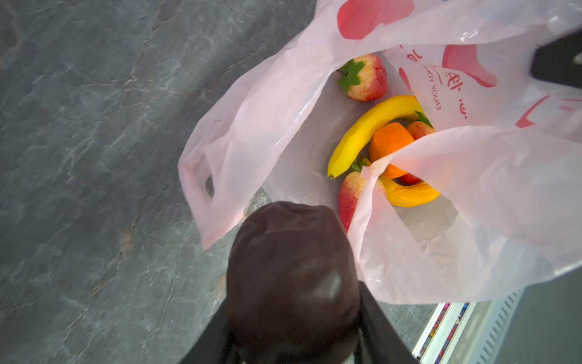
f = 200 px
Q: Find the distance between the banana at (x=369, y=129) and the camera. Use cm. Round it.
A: 25 centimeters
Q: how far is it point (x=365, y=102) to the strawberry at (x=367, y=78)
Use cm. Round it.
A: 5 centimeters
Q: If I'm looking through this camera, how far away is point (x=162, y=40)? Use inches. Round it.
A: 9 inches
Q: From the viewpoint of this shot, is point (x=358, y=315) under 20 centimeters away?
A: yes
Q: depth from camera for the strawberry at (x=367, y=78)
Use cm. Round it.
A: 24 centimeters
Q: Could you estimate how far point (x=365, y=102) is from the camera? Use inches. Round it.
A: 11 inches
